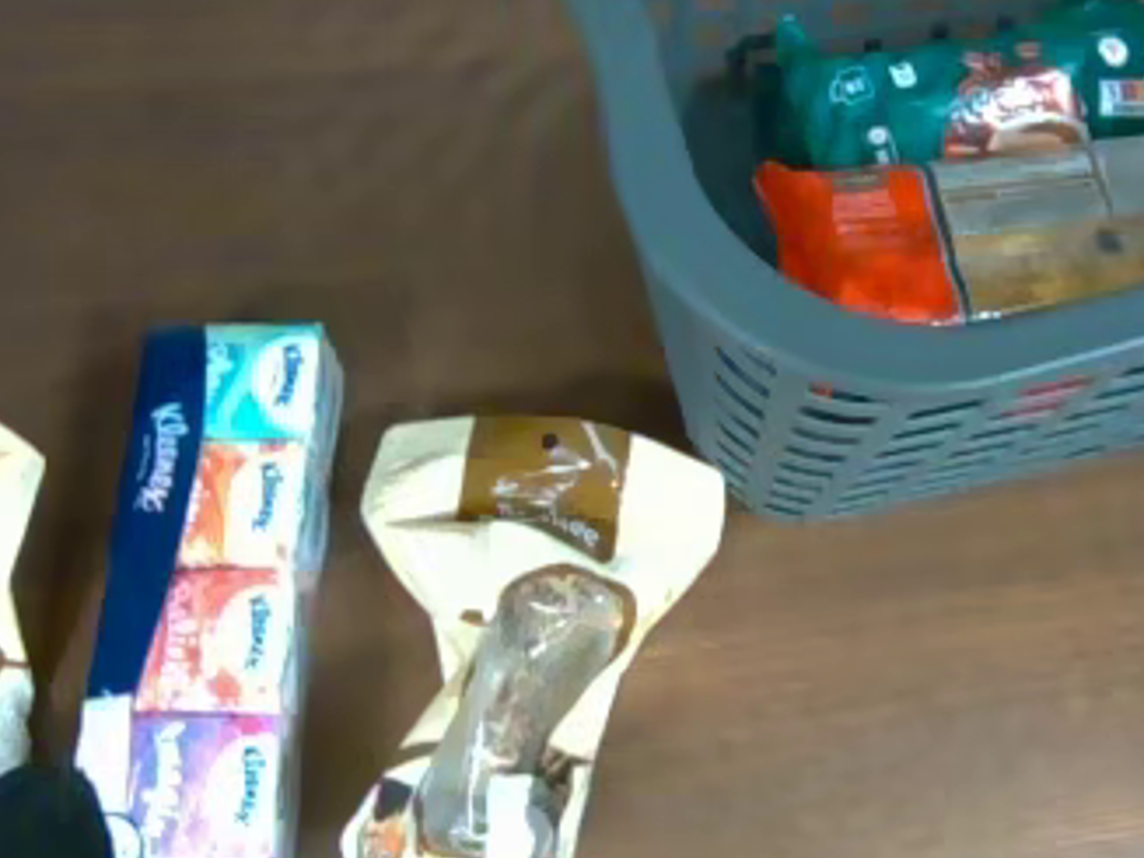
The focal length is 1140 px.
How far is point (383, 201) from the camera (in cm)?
57.0
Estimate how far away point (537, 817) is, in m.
0.421
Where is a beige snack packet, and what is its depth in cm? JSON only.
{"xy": [547, 520], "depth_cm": 46.6}
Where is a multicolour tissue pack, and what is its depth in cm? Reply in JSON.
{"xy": [225, 464], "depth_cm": 45.0}
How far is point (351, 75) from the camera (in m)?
0.597
